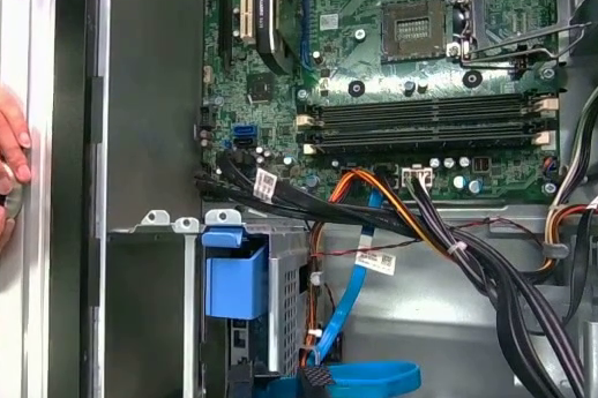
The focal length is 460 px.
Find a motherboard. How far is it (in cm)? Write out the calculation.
Position in the image: (391, 51)
Endpoints: (204, 61), (559, 66)
Apparent size = √((559 − 204)² + (66 − 61)²) = 355 px
Physical size ≈ 24.6 cm
Distance from the camera = focal length × physical size / apparent size = 460 × 24.6 / 355 = 31.9 cm
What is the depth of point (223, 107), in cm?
36.1
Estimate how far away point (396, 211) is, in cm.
26.8
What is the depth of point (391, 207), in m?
0.28
